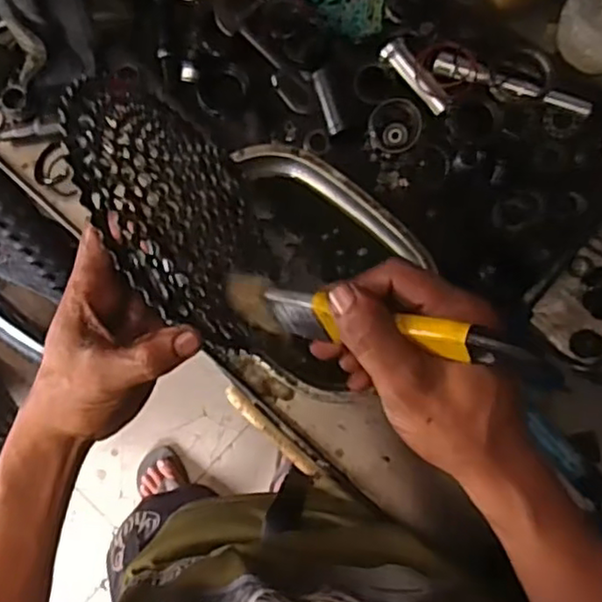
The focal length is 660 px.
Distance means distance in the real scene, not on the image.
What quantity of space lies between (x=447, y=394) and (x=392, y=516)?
0.246 metres

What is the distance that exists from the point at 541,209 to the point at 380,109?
6.02 inches

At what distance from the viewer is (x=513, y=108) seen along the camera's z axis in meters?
0.560

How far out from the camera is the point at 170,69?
560 millimetres

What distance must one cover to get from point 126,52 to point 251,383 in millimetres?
304

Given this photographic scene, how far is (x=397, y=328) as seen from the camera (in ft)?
1.088

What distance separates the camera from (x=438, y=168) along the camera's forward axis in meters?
0.559

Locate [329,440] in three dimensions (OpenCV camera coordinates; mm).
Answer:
(21, 115, 541)

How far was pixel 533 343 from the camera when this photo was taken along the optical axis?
1.805 feet

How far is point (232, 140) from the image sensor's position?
0.557 meters

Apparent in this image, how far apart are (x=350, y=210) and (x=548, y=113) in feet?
0.587

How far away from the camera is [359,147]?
56.0 cm

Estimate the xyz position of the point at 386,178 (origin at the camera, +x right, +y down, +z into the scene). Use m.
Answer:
(0.068, -0.100, 0.560)

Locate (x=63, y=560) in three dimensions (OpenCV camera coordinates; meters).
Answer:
(-0.509, 0.554, 1.350)

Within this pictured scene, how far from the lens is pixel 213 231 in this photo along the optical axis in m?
0.389

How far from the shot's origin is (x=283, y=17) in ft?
1.846

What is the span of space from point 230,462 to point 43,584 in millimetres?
995
